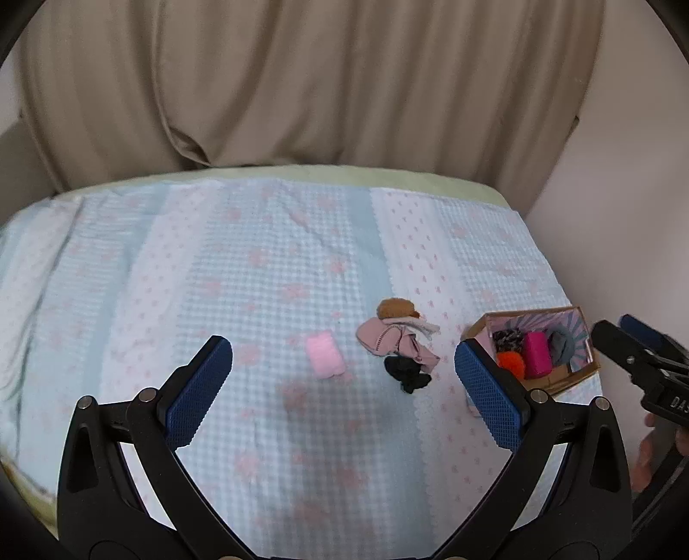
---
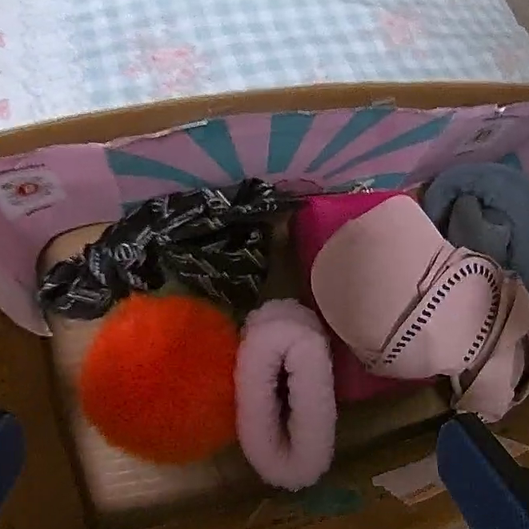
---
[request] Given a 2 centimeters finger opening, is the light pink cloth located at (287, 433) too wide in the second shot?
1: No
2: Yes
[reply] 2
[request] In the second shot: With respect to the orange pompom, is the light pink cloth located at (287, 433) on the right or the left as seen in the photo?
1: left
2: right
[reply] 2
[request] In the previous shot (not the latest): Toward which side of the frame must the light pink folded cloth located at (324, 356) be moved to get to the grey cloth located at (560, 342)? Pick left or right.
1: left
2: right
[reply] 2
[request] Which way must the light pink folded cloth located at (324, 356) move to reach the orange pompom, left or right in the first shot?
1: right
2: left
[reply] 1
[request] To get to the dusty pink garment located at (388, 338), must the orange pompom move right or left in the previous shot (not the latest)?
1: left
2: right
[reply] 1
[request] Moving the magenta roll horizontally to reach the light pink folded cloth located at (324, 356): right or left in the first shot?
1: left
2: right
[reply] 1
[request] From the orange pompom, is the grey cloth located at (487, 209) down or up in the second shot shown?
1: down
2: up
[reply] 2
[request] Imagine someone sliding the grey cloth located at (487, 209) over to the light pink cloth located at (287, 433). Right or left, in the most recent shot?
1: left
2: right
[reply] 1
